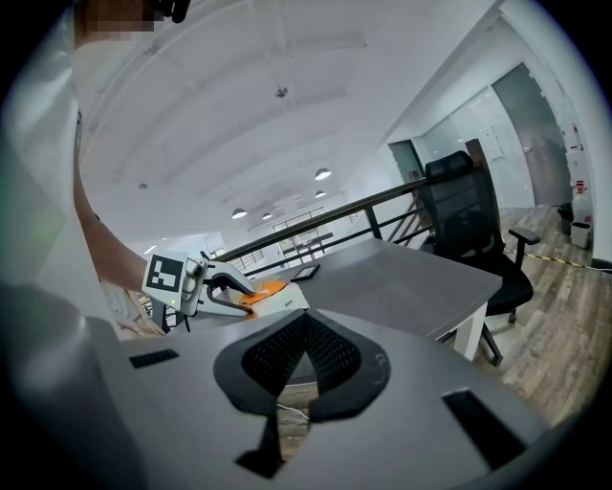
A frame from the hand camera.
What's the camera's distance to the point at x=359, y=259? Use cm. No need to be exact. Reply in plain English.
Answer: The estimated depth of the point at x=359, y=259 from the camera is 64 cm.
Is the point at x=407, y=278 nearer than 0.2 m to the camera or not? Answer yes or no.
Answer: no
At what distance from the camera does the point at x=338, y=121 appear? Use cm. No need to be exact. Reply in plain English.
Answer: The camera is separated from the point at x=338, y=121 by 313 cm.
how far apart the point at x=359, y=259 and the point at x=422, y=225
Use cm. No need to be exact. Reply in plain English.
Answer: The estimated distance from the point at x=422, y=225 to the point at x=359, y=259 is 269 cm.
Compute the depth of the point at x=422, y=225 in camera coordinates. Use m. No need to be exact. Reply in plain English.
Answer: From where the picture was taken, the point at x=422, y=225 is about 2.38 m away.
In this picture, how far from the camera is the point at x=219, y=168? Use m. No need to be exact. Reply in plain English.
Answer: The depth of the point at x=219, y=168 is 3.56 m.
